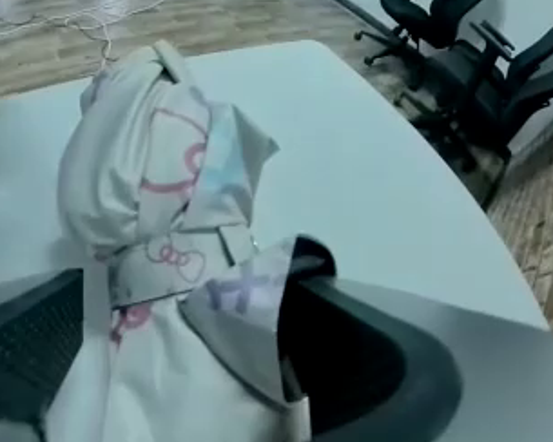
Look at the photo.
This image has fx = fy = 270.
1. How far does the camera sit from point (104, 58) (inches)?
40.8in
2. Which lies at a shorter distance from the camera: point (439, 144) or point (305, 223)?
Point (305, 223)
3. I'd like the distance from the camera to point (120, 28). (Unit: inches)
45.5in
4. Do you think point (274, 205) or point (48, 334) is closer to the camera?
Point (48, 334)
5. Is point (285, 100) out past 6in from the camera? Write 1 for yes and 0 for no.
1
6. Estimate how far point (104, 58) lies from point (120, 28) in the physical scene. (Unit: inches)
13.2in
